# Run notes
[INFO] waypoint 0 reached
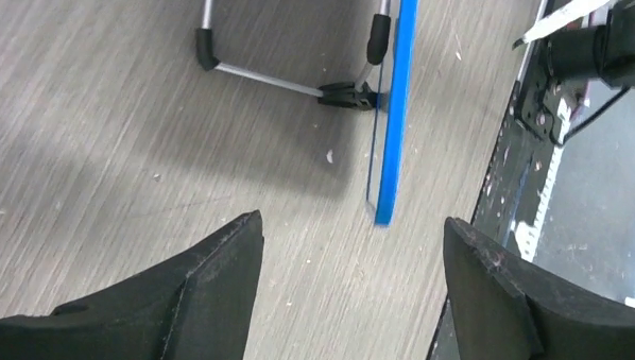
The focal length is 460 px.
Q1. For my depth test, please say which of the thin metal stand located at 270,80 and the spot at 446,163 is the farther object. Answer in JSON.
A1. {"result": "spot at 446,163"}

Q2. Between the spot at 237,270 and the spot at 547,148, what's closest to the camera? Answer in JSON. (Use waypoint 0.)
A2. {"result": "spot at 237,270"}

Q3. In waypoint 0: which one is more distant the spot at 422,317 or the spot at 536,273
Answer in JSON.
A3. {"result": "spot at 422,317"}

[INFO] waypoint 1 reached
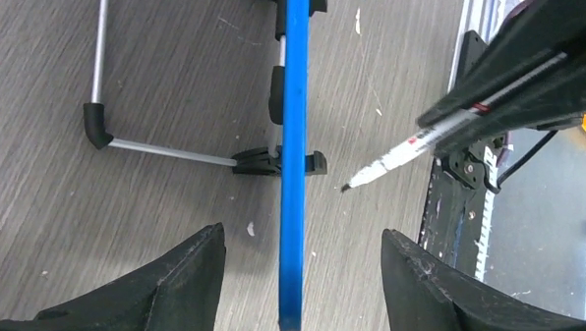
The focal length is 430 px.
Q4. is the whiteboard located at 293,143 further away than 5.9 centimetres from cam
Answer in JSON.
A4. {"result": true}

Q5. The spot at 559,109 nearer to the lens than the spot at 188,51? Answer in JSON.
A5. {"result": true}

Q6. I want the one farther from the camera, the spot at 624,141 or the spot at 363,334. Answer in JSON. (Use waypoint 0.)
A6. {"result": "spot at 624,141"}

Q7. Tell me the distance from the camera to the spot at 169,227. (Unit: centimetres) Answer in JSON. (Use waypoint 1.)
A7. {"result_cm": 27.3}

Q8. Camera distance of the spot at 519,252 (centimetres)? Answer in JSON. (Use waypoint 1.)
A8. {"result_cm": 56.0}

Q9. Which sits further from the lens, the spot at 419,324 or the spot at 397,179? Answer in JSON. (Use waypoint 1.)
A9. {"result": "spot at 397,179"}

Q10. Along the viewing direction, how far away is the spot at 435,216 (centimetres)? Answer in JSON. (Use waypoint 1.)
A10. {"result_cm": 45.3}

